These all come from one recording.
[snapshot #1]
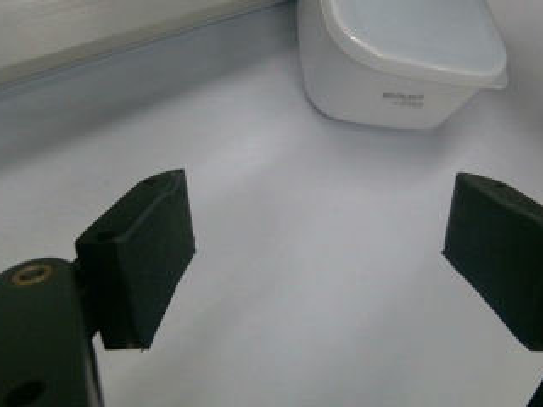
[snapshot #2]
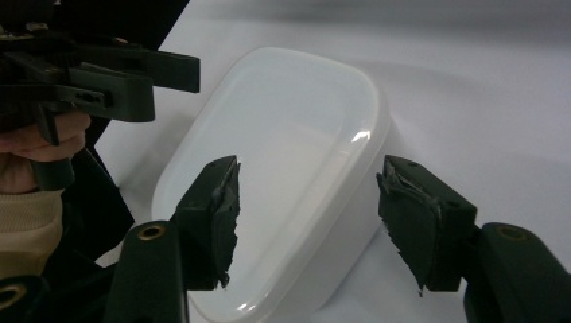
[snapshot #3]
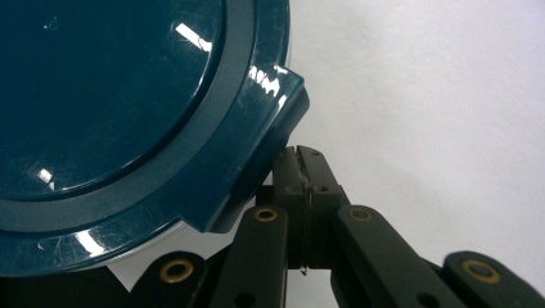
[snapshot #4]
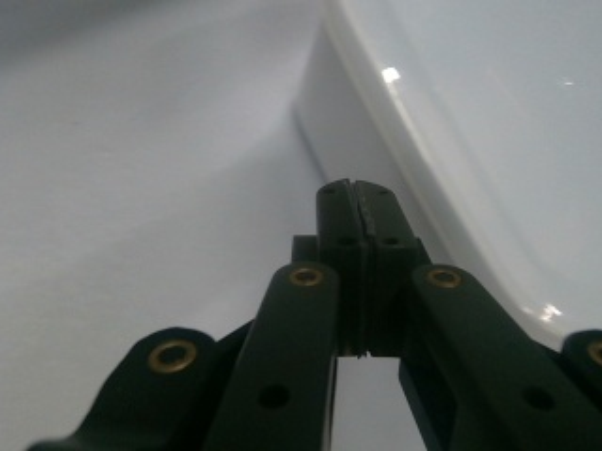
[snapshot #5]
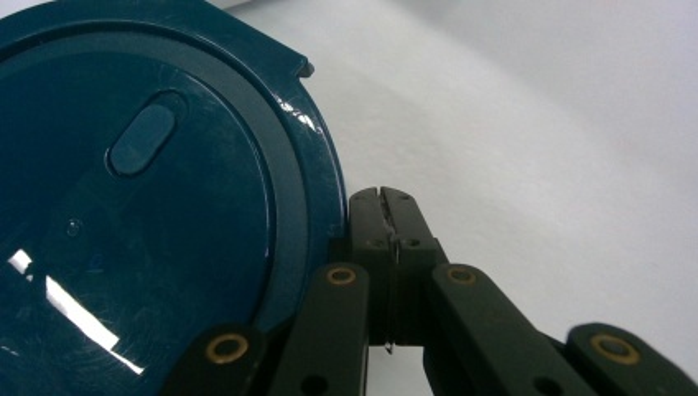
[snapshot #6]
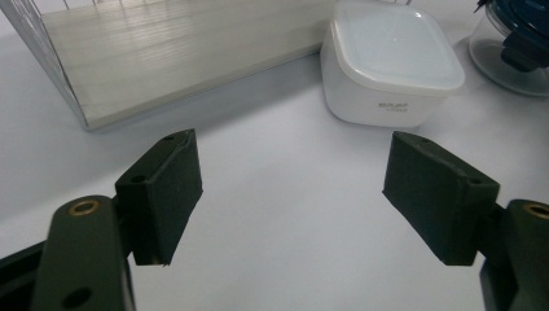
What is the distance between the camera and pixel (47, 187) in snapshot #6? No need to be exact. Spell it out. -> Twenty centimetres.
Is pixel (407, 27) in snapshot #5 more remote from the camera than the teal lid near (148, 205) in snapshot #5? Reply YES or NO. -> YES.
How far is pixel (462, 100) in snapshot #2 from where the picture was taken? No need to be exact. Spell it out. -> Fifteen centimetres.
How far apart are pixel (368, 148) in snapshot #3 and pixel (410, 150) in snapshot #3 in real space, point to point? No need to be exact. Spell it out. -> Two centimetres.
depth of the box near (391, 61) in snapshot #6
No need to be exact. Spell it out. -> Twenty-four centimetres.
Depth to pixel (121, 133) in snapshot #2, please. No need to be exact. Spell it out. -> Forty centimetres.
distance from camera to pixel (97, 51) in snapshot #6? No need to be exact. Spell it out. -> Twenty-six centimetres.
